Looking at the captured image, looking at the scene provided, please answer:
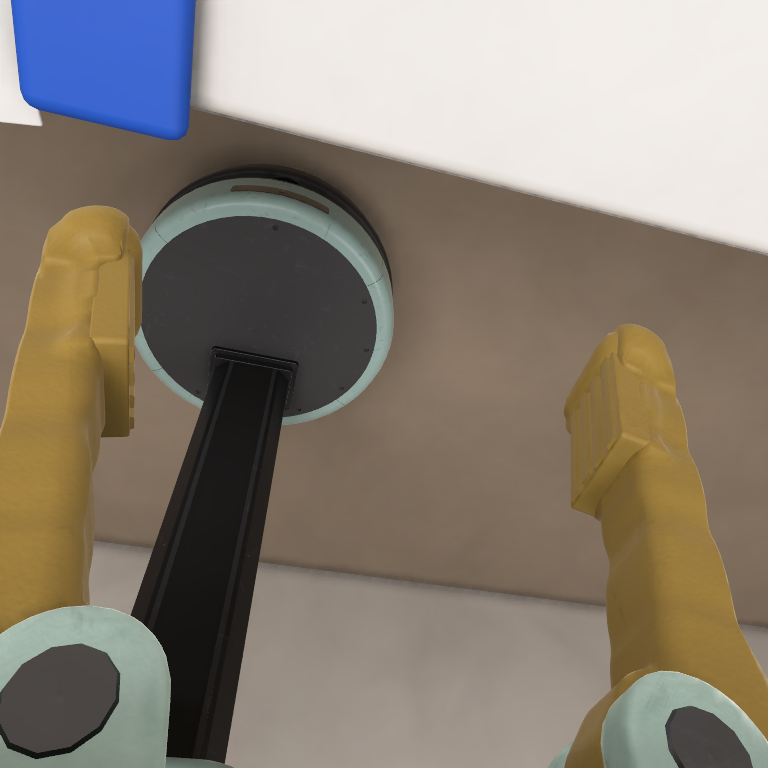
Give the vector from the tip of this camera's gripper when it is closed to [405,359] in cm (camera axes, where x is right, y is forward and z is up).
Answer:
(4.6, 108.6, 3.7)

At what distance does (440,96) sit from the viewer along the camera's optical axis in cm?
24.0

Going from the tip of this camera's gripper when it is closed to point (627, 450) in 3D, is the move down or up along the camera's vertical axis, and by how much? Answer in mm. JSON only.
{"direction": "down", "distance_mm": 26}

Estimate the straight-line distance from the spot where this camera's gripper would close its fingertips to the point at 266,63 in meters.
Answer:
0.154

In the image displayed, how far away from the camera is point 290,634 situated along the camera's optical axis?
1477 millimetres

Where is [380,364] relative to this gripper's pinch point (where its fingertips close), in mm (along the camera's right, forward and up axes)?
(-4, 852, 19)

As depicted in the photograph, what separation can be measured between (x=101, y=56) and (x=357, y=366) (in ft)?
2.542

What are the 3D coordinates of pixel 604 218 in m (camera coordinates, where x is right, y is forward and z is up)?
(0.392, 1.048, 0.294)

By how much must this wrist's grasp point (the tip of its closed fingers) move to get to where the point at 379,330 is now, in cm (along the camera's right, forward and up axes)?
(-0.5, 80.6, 7.2)

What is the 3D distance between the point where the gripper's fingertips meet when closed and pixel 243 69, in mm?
156

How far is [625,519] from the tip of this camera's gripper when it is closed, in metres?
0.066

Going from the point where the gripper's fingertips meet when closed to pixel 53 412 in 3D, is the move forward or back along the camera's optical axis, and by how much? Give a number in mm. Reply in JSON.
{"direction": "back", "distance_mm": 56}

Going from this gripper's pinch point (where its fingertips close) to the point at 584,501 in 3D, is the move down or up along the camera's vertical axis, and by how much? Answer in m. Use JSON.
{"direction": "down", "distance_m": 0.037}

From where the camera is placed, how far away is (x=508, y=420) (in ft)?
4.365

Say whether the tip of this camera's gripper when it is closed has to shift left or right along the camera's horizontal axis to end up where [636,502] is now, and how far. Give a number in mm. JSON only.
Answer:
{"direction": "right", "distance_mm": 45}

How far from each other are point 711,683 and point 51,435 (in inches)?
3.45

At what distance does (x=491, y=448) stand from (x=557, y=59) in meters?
1.196

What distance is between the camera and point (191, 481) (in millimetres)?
737

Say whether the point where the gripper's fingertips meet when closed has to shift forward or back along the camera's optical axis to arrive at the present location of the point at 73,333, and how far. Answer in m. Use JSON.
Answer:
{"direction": "back", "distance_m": 0.045}

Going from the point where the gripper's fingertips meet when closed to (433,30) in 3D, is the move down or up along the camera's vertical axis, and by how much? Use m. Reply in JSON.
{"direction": "up", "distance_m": 0.122}
